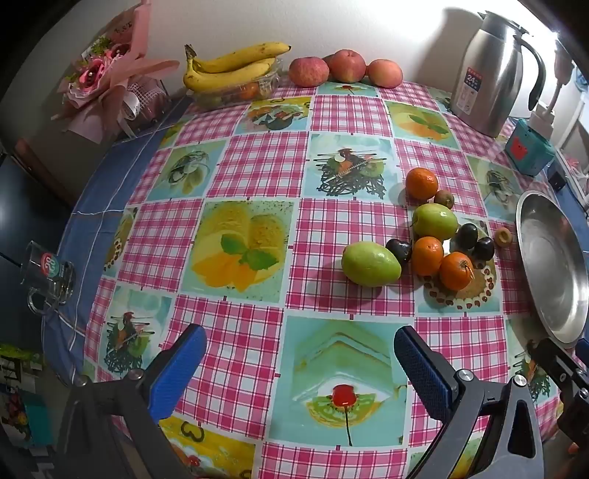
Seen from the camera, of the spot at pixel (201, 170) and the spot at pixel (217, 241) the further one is the spot at pixel (201, 170).
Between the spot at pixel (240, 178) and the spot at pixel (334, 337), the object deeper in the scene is the spot at pixel (240, 178).
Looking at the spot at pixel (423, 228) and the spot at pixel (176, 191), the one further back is the spot at pixel (176, 191).
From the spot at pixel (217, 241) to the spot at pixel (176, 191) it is 12.2 cm.
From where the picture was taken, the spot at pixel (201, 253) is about 23.9 cm away.
